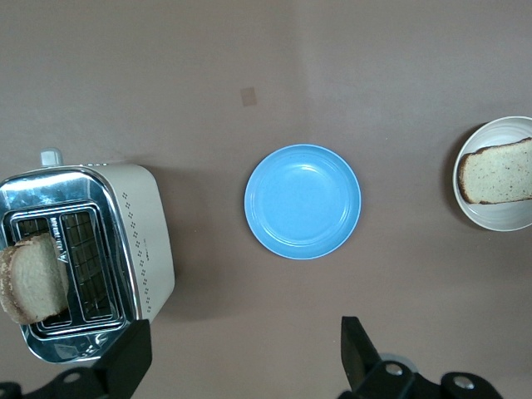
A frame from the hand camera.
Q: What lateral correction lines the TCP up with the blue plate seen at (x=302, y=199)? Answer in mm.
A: 68 mm right
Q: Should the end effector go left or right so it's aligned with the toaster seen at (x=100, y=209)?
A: left
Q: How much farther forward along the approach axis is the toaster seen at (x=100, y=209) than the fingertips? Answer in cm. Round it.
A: 22 cm
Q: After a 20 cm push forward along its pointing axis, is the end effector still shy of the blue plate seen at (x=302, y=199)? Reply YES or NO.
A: YES
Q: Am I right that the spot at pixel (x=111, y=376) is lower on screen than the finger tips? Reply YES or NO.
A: YES
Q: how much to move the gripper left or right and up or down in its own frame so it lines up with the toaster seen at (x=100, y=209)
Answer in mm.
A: 191 mm left, 34 mm up
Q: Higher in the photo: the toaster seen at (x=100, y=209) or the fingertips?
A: the toaster seen at (x=100, y=209)
